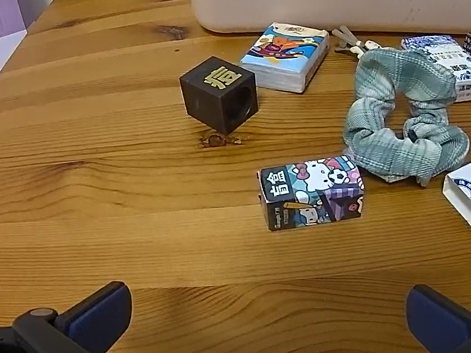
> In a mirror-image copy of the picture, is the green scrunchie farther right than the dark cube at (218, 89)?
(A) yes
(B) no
(B) no
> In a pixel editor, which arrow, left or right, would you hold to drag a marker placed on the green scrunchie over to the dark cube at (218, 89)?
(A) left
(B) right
(A) left
